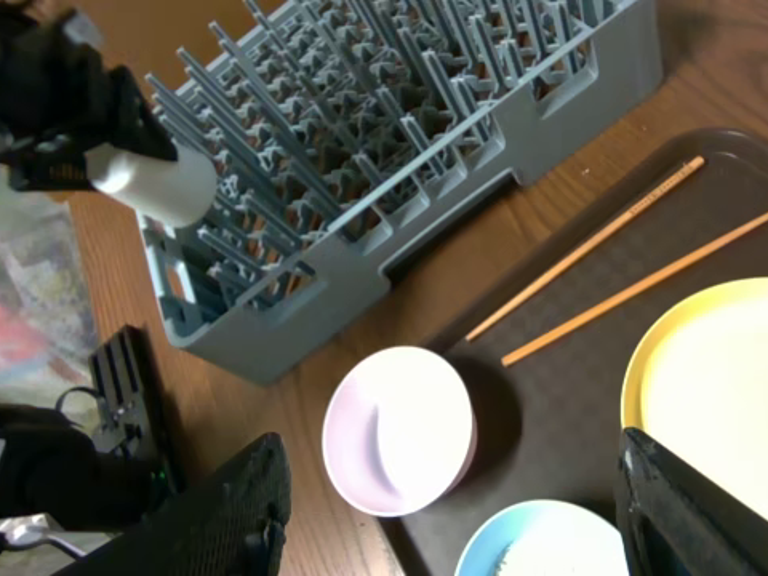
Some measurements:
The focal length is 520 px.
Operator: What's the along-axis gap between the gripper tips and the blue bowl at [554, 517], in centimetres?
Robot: 16.7
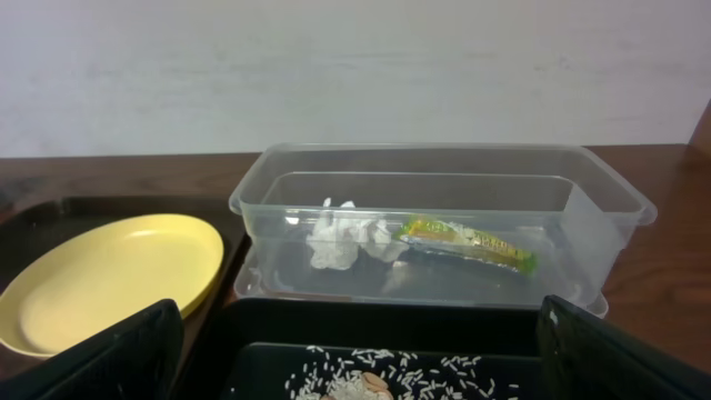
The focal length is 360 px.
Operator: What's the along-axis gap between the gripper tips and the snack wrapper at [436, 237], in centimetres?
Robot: 17.3
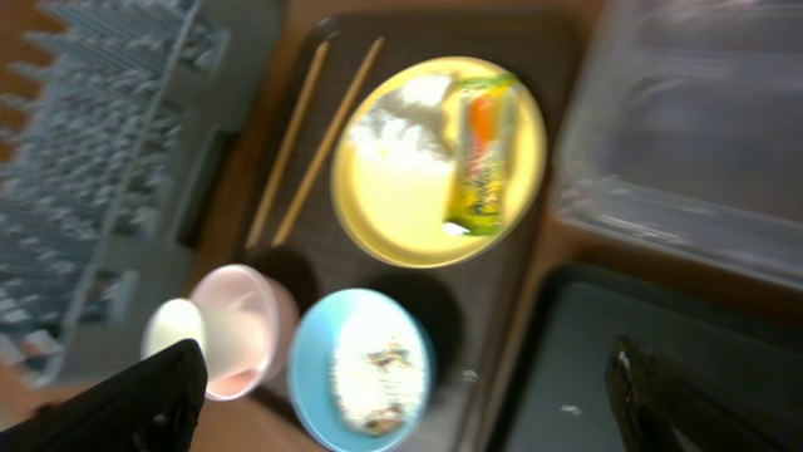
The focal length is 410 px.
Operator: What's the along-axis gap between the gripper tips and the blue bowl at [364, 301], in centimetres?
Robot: 19.9
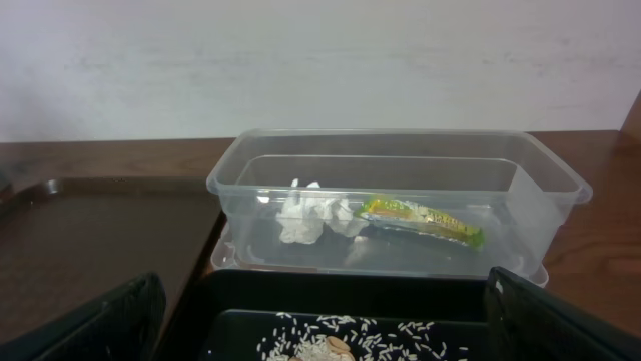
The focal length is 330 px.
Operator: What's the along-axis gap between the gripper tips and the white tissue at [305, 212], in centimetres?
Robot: 17.6
